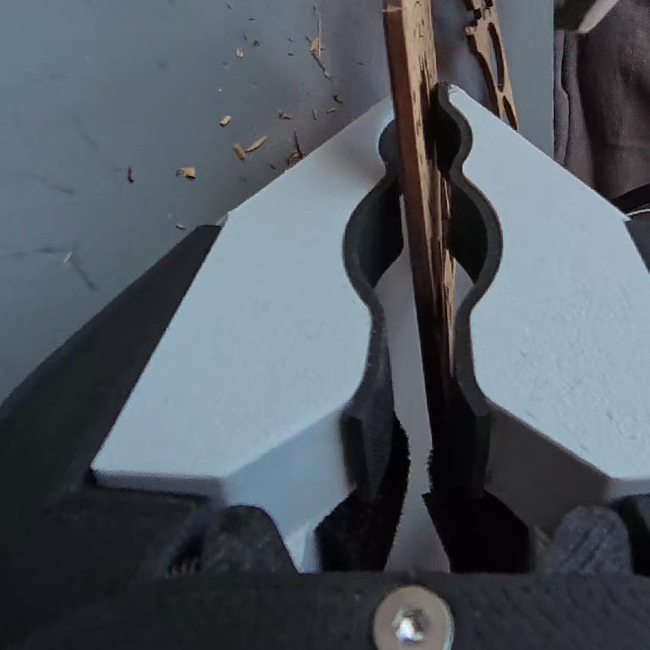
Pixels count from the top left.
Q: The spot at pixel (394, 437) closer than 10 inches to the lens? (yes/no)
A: Yes
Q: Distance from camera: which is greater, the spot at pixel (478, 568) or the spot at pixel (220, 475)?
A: The spot at pixel (478, 568)
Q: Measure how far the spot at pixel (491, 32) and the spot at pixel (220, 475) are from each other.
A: 9 inches
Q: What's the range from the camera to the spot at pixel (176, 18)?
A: 5 inches
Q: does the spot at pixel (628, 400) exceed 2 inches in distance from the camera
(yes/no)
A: Yes
